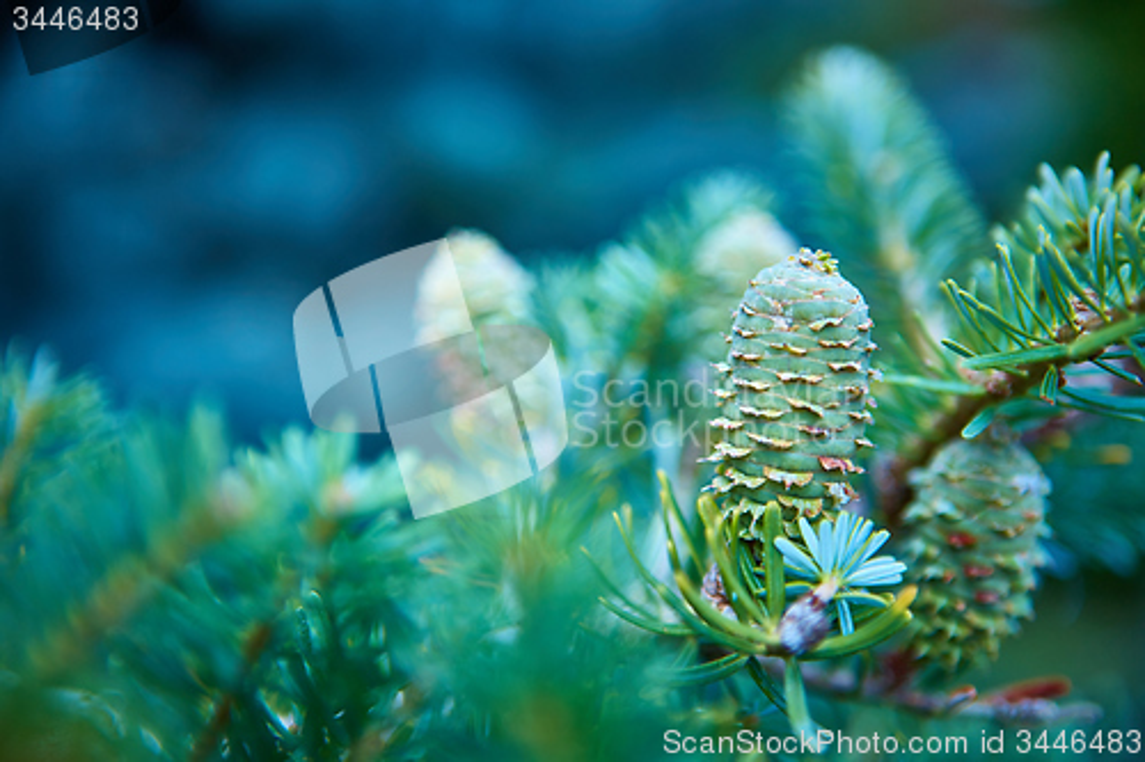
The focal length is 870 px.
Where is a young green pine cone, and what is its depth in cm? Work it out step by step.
Pixel: (793, 394)
Endpoints: (756, 538), (814, 255)
Span in pixels = √((814 - 756)² + (538 - 255)²) = 289 px
Physical span ≈ 6.2 cm
Distance = focal length × physical span / span in pixels = 870 × 6.2 / 289 = 18.7 cm
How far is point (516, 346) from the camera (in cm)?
27.4
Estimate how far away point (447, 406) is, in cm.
26.6
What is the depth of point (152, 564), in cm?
14.1
